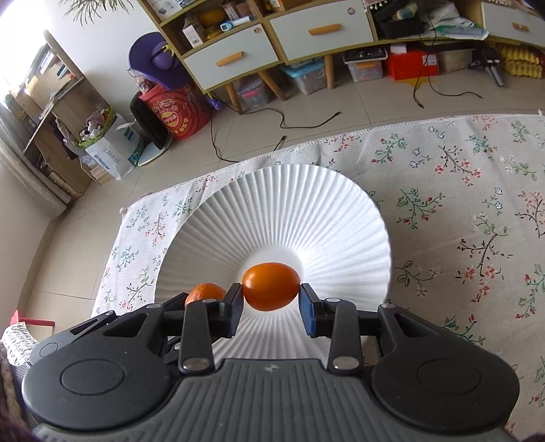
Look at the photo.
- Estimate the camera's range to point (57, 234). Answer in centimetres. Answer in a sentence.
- It's about 156.5 cm away.
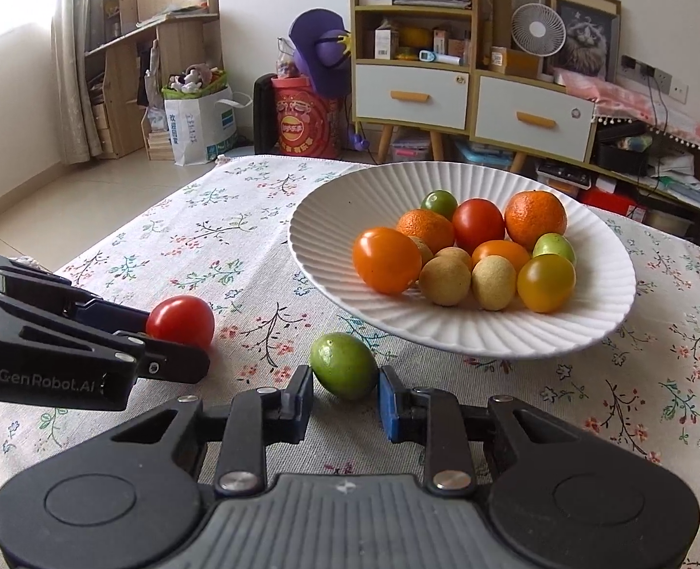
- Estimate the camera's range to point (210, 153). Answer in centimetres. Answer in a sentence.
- It's about 141.4 cm away.
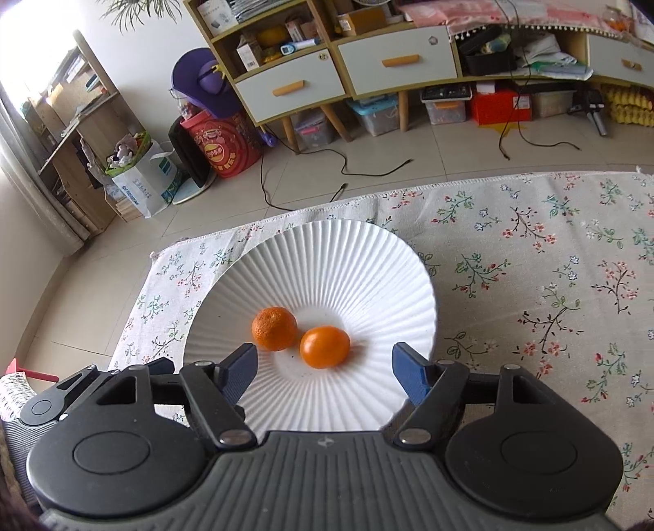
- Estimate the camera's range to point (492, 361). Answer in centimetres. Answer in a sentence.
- It's about 18.8 cm away.
